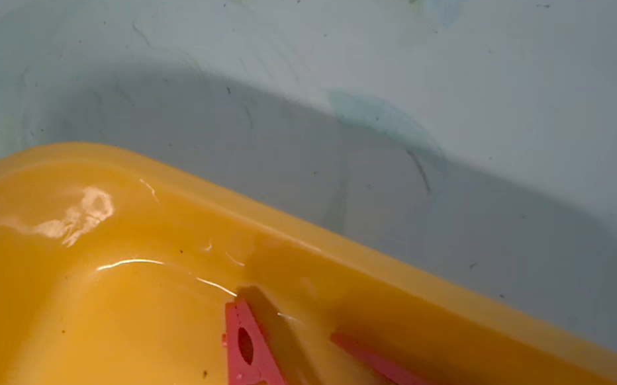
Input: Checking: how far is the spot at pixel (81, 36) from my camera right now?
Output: Roughly 20 cm.
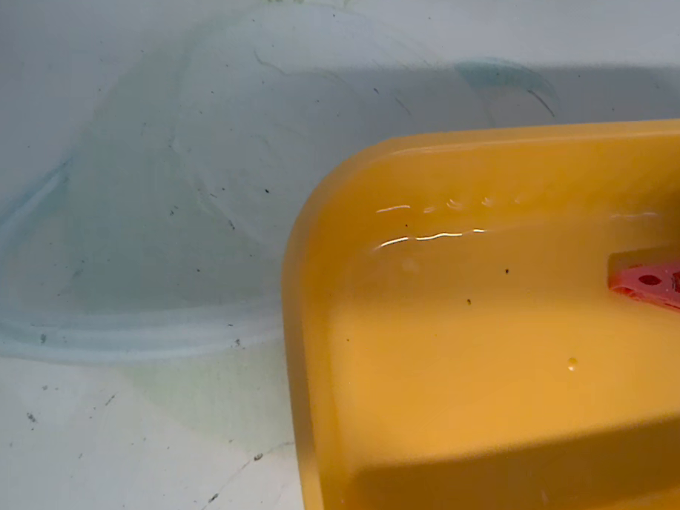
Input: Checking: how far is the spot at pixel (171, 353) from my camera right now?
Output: Roughly 22 cm.
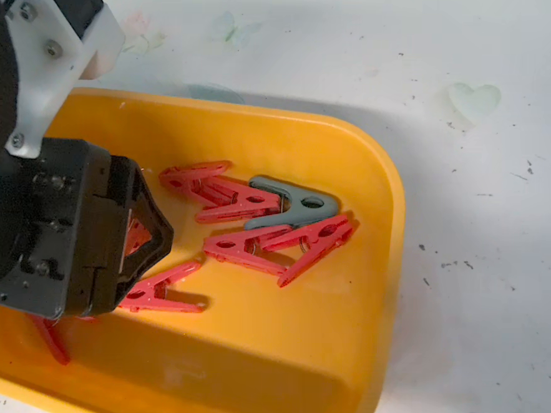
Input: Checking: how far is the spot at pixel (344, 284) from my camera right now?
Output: Roughly 26 cm.
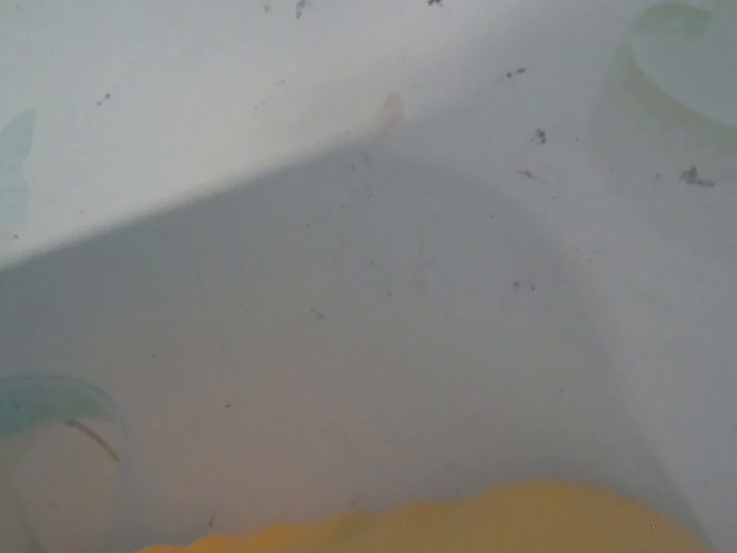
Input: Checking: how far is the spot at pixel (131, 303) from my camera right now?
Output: Roughly 14 cm.
